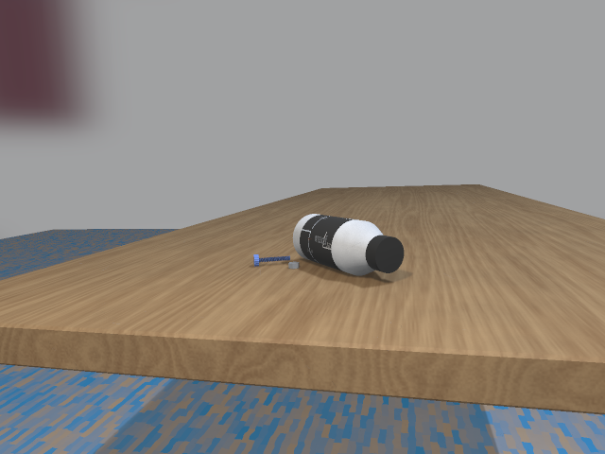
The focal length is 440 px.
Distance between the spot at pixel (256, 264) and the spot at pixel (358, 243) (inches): 4.8 in
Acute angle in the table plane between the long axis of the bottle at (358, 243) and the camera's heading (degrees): 29 deg
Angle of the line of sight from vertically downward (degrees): 82 deg
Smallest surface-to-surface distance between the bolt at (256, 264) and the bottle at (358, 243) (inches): 0.4 in
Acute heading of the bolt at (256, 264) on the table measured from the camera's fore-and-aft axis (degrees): 81 deg
